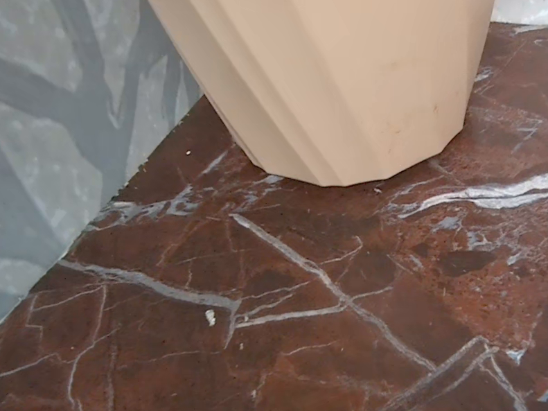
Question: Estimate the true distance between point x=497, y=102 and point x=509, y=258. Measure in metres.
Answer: Roughly 0.126m

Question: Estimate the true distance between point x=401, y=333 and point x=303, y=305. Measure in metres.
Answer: Roughly 0.048m

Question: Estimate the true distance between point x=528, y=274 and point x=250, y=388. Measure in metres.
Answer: Roughly 0.131m

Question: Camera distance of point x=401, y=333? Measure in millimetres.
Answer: Roughly 192mm

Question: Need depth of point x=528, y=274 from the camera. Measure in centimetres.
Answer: Roughly 19.3cm

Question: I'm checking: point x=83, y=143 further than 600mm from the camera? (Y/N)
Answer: N

